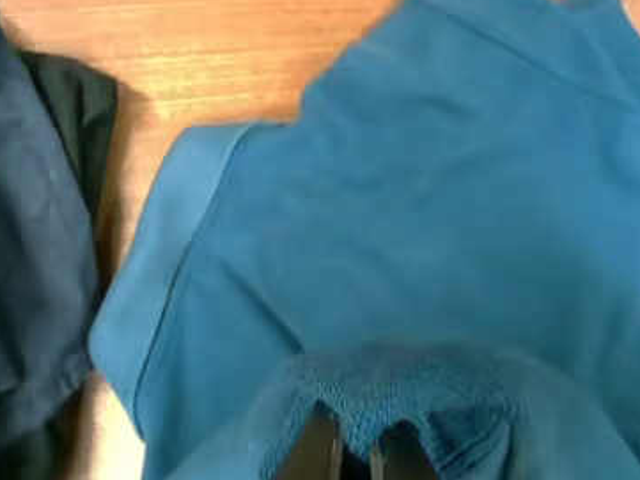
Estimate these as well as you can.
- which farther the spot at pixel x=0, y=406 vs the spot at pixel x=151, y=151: the spot at pixel x=151, y=151
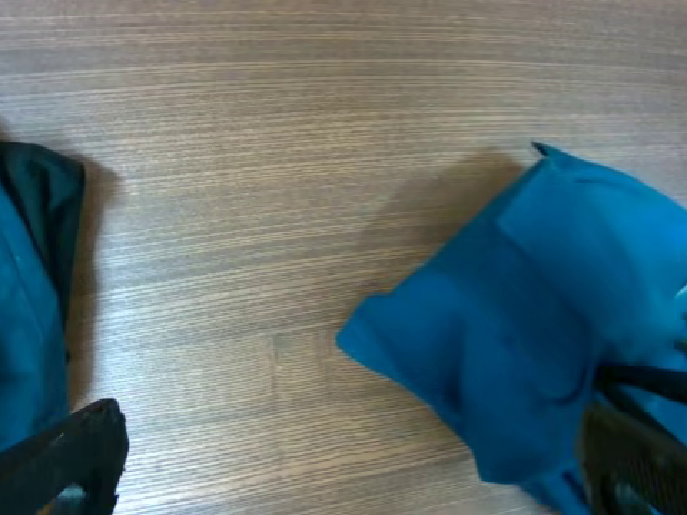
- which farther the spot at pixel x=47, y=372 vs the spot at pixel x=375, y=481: the spot at pixel x=375, y=481
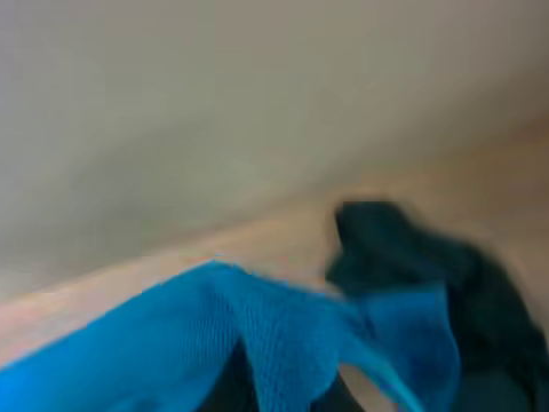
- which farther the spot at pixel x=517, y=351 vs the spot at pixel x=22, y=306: the spot at pixel x=22, y=306
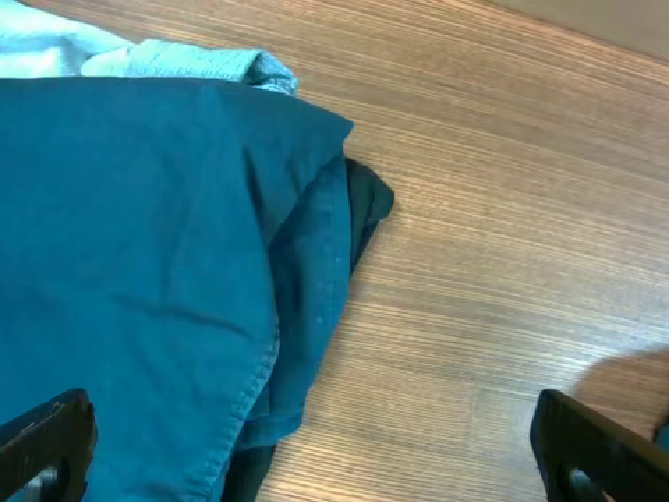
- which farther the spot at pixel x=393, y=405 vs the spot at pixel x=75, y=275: the spot at pixel x=393, y=405
